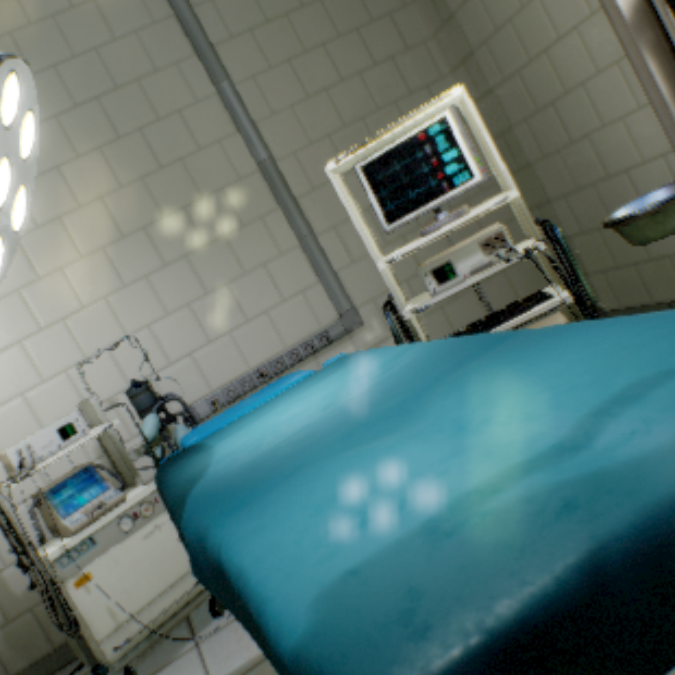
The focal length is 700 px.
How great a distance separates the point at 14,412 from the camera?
11.6ft

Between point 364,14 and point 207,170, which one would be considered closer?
point 207,170

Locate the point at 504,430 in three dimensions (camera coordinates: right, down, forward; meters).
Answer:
(0.22, 0.12, 0.94)

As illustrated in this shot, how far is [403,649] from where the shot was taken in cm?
56

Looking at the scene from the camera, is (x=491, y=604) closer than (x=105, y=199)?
Yes

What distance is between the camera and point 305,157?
4.15m

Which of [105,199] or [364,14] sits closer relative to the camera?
[105,199]

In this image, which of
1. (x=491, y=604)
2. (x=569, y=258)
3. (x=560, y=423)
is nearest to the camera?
(x=491, y=604)

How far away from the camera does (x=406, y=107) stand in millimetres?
4391

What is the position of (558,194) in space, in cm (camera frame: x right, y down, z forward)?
(129, -84, 424)

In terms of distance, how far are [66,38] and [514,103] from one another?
2570 millimetres

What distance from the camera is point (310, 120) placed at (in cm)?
418

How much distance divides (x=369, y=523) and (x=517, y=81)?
374 cm

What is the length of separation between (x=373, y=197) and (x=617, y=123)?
1.61 metres

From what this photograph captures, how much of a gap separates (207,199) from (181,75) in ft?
2.39

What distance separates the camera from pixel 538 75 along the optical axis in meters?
3.89

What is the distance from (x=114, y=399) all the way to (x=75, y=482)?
0.73 metres

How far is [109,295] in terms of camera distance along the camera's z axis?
147 inches

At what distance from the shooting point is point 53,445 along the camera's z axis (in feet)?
9.62

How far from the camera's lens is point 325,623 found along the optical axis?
2.18 feet

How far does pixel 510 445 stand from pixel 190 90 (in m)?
3.60

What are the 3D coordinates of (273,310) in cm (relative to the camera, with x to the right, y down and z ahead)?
(-39, -16, 403)

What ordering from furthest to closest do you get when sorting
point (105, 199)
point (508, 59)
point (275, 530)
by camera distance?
point (508, 59) > point (105, 199) > point (275, 530)
